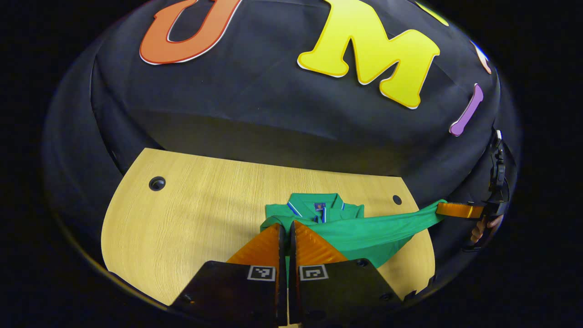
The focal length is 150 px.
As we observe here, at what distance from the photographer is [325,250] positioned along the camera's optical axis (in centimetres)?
8.8

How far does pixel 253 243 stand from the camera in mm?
100

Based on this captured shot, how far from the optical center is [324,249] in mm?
89

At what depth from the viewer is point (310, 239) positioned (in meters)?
0.108

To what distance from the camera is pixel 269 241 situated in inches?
4.09

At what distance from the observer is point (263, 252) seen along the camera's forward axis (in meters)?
0.087

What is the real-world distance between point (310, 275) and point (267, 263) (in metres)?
0.031

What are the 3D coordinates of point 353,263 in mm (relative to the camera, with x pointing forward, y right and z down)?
(61, 37, 64)

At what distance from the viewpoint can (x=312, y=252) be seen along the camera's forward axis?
0.088m

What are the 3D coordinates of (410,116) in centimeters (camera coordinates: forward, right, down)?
(29.6, 35.2, -16.7)

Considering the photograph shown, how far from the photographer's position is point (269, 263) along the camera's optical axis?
0.072 metres
